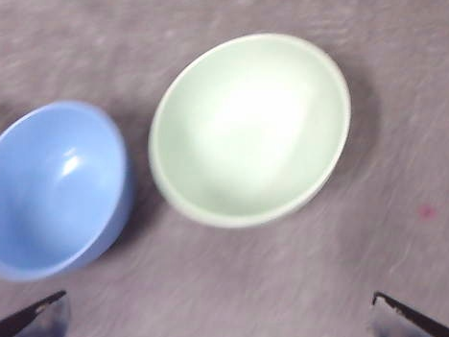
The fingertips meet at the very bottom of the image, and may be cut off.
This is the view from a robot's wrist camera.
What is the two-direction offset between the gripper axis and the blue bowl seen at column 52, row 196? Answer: left: 5.9 inches and down: 1.8 inches
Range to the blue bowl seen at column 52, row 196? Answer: approximately 15.0 inches
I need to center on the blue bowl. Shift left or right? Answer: left
